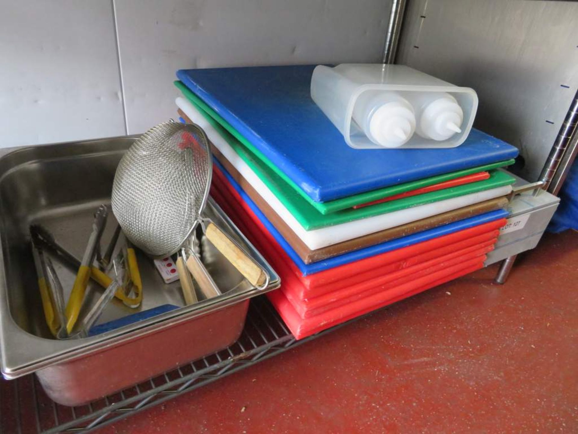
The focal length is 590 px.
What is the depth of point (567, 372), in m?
0.949
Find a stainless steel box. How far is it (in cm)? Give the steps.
Location: (524, 223)
Endpoints: (487, 265), (545, 192)
Apparent size = √((545 − 487)² + (265 − 192)²) = 93 px
True size ≈ 16.4 cm
Distance from the camera = focal length × true size ÷ apparent size = 590 × 16.4 ÷ 93 = 104.0 cm
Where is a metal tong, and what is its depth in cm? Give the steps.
Location: (85, 268)
Endpoints: (66, 331), (103, 205)
Apparent size = √((103 − 66)² + (331 − 205)²) = 131 px
True size ≈ 18.4 cm
Distance from the camera = focal length × true size ÷ apparent size = 590 × 18.4 ÷ 131 = 82.9 cm
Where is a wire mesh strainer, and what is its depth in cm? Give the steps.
Location: (173, 197)
Endpoints: (138, 139), (257, 286)
Apparent size = √((257 − 138)² + (286 − 139)²) = 189 px
True size ≈ 26.8 cm
Distance from the camera = focal length × true size ÷ apparent size = 590 × 26.8 ÷ 189 = 83.7 cm
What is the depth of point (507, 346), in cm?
98.2
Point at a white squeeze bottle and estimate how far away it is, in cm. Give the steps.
Location: (385, 117)
Endpoints: (357, 98), (411, 136)
Apparent size = √((411 − 357)² + (136 − 98)²) = 66 px
True size ≈ 9.0 cm
Distance from the camera = focal length × true size ÷ apparent size = 590 × 9.0 ÷ 66 = 80.5 cm
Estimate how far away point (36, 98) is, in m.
0.930
